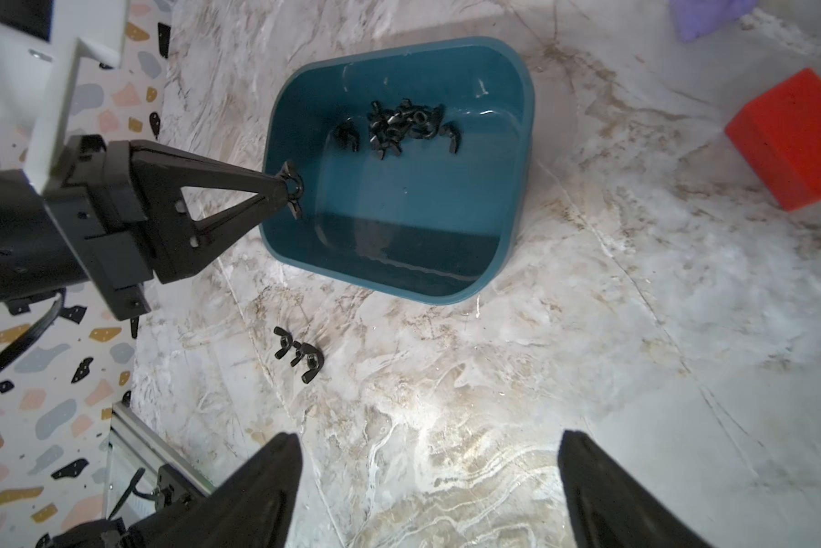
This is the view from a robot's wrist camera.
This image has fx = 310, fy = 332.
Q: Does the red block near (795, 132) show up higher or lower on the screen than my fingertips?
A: Higher.
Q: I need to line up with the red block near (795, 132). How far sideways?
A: Right 17.9 cm.
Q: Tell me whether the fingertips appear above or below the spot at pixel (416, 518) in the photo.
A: Above.
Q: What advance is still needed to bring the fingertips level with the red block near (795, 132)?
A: 10.3 cm.
